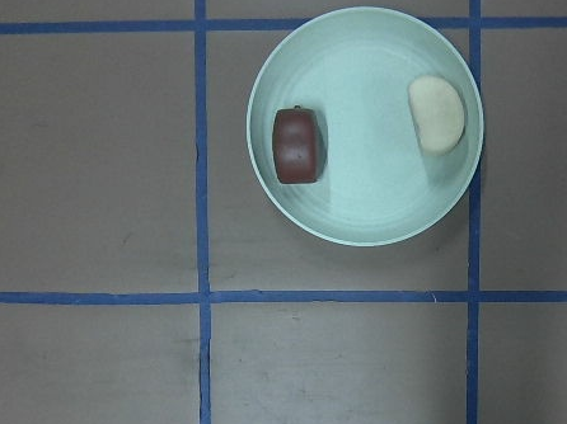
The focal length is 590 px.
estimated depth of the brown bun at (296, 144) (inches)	19
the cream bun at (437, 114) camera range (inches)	19
